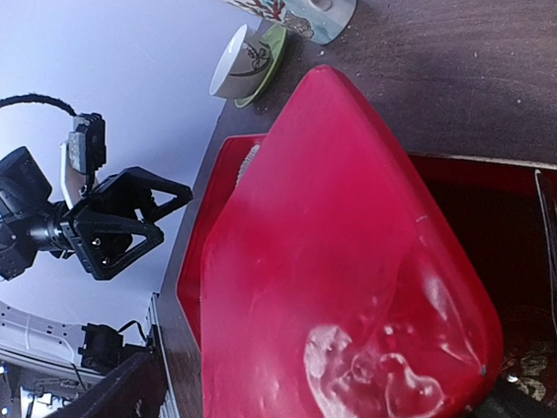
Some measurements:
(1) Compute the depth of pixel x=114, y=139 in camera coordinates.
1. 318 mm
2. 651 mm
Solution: 2. 651 mm
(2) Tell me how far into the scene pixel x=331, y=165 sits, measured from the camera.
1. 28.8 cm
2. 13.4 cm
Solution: 2. 13.4 cm
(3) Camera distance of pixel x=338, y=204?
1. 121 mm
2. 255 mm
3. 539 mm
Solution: 1. 121 mm
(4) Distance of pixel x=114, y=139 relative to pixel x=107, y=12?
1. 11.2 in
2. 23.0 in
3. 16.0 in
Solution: 1. 11.2 in
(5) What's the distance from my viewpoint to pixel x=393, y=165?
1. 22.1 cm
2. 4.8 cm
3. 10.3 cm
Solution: 3. 10.3 cm
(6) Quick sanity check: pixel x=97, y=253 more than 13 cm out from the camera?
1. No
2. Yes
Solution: 2. Yes
